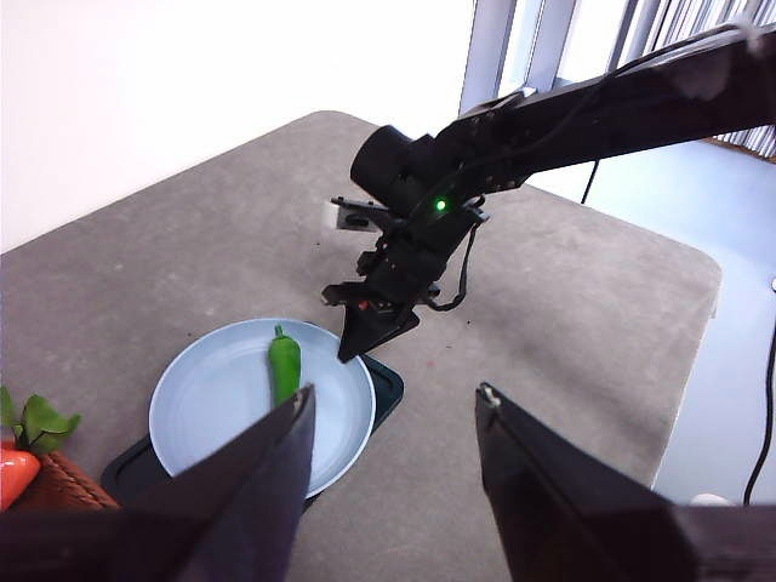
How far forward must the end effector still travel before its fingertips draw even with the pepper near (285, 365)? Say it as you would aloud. Thirty-eight centimetres.
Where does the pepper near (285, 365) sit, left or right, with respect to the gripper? Left.
